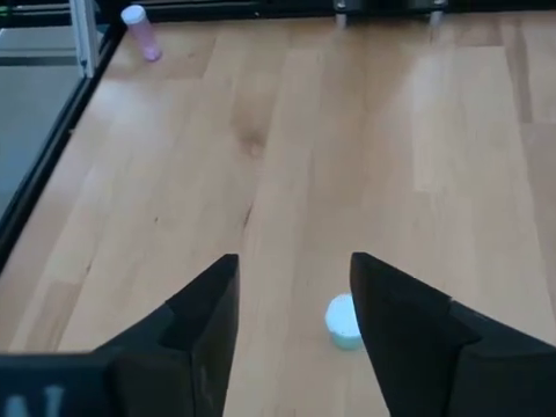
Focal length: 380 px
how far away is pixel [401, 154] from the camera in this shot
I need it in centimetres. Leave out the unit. 35.6
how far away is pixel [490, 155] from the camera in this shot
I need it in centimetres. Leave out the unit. 34.3
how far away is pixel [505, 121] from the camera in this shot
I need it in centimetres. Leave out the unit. 36.0
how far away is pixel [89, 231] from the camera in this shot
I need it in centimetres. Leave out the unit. 36.0
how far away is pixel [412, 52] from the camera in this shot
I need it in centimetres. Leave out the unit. 41.9
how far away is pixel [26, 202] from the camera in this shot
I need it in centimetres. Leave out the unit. 38.4
